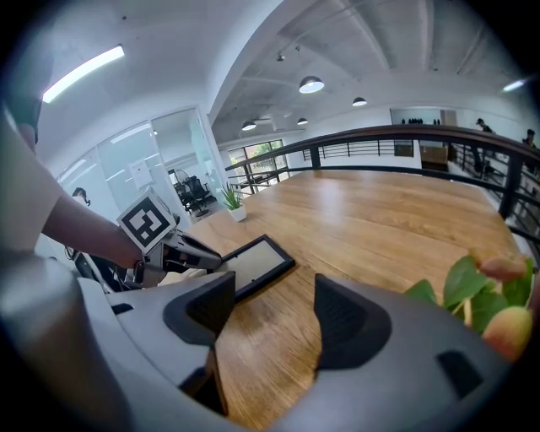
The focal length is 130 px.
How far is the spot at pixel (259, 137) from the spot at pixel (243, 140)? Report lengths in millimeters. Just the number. 752
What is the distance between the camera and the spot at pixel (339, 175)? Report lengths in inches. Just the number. 23.2
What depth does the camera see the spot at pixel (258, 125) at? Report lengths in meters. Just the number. 4.523
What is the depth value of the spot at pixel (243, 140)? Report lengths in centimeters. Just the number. 455.5
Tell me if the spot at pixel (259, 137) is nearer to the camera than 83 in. no
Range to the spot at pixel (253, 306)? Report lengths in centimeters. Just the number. 16.2
